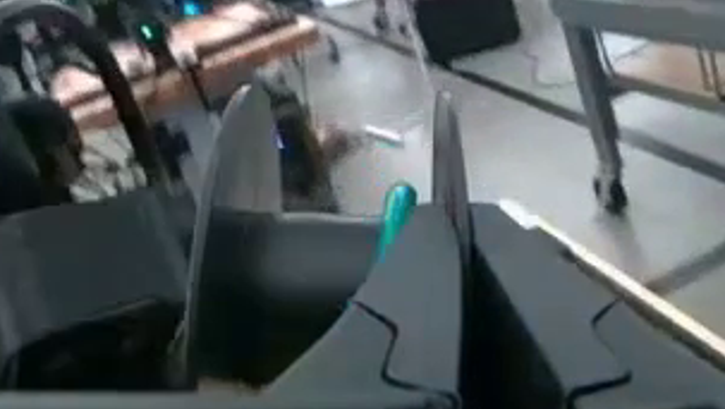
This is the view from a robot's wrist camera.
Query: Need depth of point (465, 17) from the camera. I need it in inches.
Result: I'd say 165.7 inches.
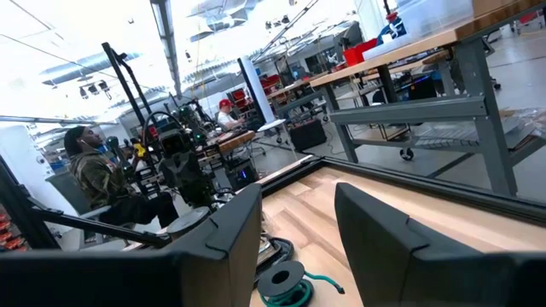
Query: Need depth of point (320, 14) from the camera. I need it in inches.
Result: I'd say 210.6 inches.
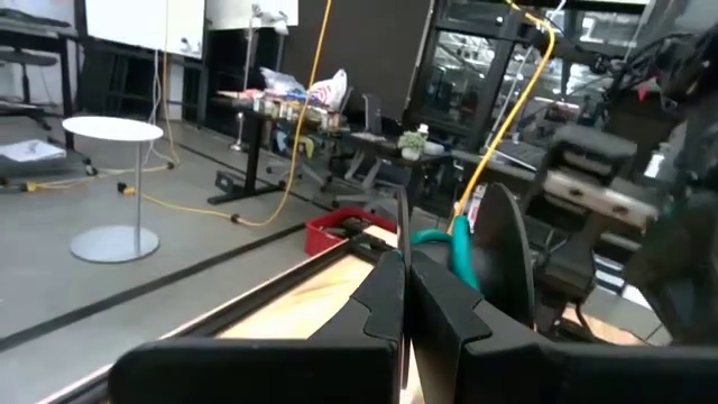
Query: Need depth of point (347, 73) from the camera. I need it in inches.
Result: I'd say 141.1 inches.
